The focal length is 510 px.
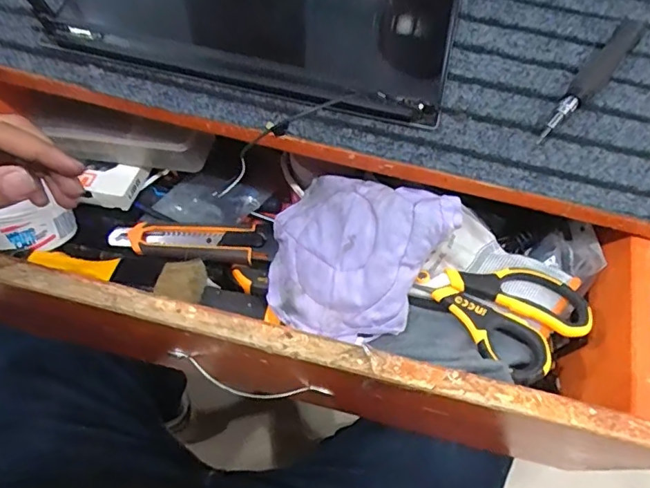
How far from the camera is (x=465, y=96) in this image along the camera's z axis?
40.4 centimetres

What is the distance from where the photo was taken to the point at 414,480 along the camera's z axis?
475 millimetres

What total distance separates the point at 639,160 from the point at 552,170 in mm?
70

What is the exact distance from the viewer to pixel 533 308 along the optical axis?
1.235 ft

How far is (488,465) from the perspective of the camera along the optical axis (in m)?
0.497

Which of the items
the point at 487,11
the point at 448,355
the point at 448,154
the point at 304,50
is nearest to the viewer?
the point at 448,355

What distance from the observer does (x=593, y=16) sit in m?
0.448

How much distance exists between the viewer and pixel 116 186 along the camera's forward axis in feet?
1.648

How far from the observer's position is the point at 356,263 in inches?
15.37

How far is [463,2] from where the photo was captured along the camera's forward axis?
0.447 metres

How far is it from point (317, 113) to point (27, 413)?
1.264 ft

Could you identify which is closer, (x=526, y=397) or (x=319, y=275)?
(x=526, y=397)

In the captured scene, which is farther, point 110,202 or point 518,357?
point 110,202

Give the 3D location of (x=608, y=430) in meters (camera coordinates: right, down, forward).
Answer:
(0.170, 0.111, 0.305)

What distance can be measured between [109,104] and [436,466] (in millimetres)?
431

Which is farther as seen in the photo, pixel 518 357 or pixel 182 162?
pixel 182 162

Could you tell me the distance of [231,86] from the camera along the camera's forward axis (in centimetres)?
39.8

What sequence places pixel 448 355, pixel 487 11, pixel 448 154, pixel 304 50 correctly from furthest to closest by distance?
1. pixel 304 50
2. pixel 487 11
3. pixel 448 154
4. pixel 448 355

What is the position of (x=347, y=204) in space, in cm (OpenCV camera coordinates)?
(1.8, -3.2, 40.4)

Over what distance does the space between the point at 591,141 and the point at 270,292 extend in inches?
11.17

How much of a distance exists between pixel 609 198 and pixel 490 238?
0.292 feet

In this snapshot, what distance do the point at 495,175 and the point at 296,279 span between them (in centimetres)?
17.4

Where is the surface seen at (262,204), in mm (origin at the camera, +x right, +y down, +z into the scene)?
(-67, -42, 541)
